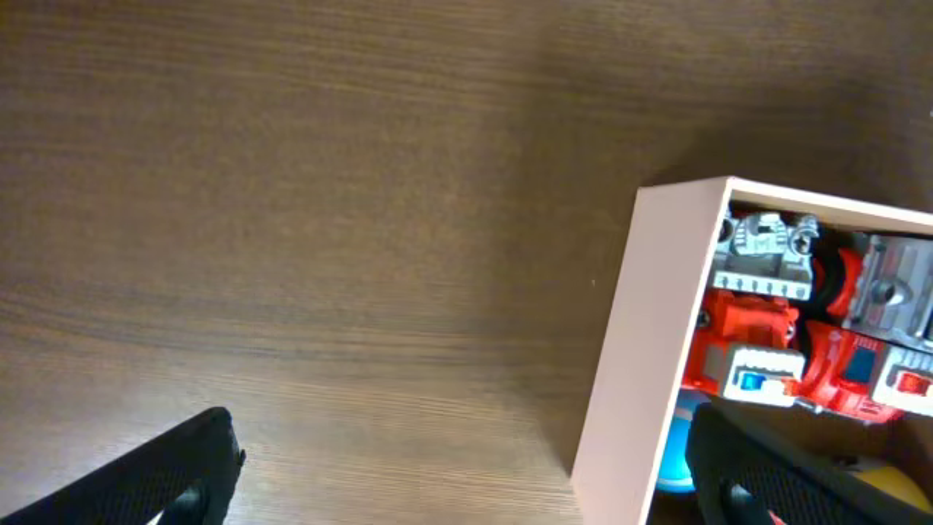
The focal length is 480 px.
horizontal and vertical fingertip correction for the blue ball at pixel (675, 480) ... 4.3 in to the right, then 5.4 in down
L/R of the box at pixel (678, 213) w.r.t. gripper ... right
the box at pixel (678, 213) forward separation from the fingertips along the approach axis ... 5.3 in
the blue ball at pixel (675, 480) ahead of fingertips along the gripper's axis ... 3.9 in
